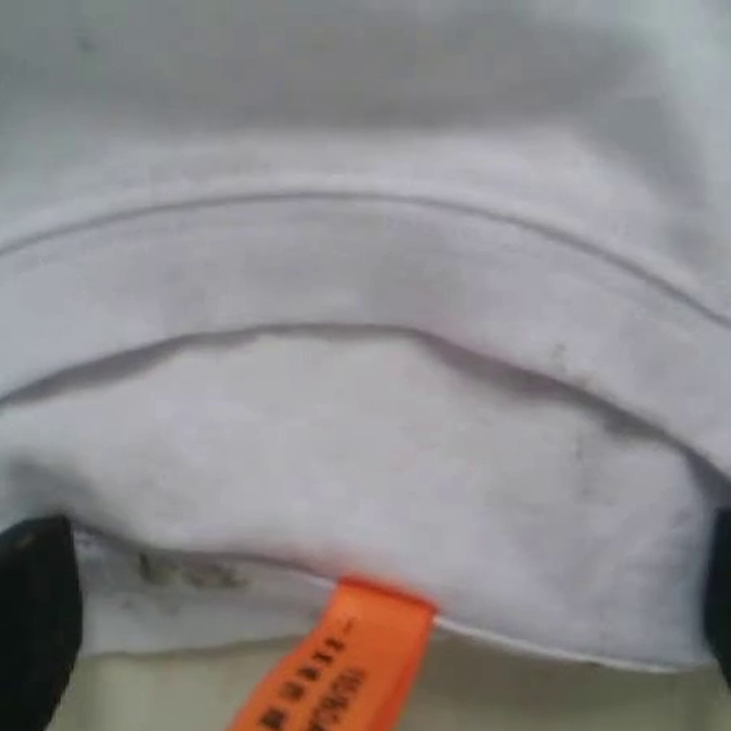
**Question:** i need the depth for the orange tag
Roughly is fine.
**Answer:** 10 centimeters

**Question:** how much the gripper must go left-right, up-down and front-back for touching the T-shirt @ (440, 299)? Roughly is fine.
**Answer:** Right 1 centimeter, up 4 centimeters, forward 0 centimeters

